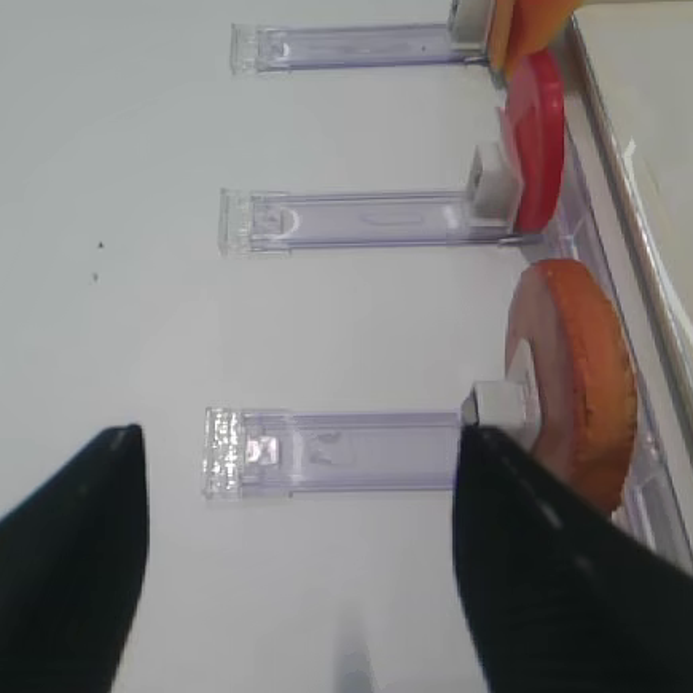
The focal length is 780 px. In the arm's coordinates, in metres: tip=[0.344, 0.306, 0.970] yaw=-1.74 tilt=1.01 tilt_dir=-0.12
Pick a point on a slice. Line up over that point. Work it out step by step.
Slice: pixel (559, 311)
Going straight down, the gripper lands at: (338, 678)
Error right in the image: about 0.079 m
Error up in the image: about 0.094 m
Image right, in the arm's axes = (cos(yaw), sin(yaw)) = (cos(-1.74), sin(-1.74)) = (-0.168, -0.986)
Image up, in the arm's axes = (-sin(yaw), cos(yaw)) = (0.986, -0.168)
Move = error right * image right + error up * image up = 0.079 * (-0.168, -0.986) + 0.094 * (0.986, -0.168) = (0.079, -0.094) m
Goal = tip + move = (0.344, 0.306) + (0.079, -0.094) = (0.423, 0.212) m
Length of the move = sqrt(0.079^2 + (-0.094)^2) = 0.123 m
Already lined up (within 0.02 m)? 0.123 >= 0.02, so no
